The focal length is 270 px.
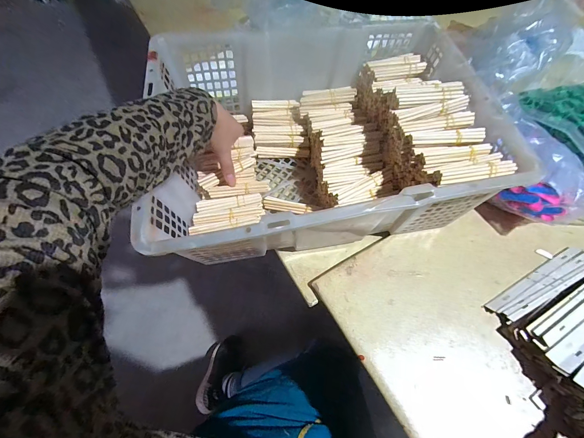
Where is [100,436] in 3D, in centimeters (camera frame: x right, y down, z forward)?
(-10.8, 12.3, 14.9)

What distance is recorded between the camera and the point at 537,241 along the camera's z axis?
1.531 feet

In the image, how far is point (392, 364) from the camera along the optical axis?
0.379m

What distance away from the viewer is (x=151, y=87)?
37.3cm

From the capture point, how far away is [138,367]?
89.6cm

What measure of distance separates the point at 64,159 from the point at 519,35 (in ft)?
2.587

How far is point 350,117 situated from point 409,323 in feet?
1.176

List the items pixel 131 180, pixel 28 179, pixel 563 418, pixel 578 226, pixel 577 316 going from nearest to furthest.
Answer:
pixel 28 179, pixel 131 180, pixel 563 418, pixel 577 316, pixel 578 226

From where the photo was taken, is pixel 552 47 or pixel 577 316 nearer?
pixel 577 316

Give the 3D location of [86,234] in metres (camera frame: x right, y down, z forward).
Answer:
(-0.157, 0.012, 0.203)

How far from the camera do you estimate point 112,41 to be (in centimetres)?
167.2

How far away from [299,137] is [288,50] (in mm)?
149

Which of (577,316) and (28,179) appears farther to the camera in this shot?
(577,316)

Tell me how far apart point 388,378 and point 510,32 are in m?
0.699

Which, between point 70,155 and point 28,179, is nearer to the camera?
point 28,179

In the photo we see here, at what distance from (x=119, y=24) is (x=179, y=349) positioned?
1.876 m

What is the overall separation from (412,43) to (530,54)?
0.249 meters

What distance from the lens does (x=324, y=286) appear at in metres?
0.425

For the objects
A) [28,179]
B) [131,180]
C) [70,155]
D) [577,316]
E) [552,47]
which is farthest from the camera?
[552,47]

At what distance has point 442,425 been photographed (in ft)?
1.144

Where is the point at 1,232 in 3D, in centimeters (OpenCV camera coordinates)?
(-16.9, 0.8, 15.4)

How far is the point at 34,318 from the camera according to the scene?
0.488 feet

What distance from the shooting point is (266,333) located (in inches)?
40.72
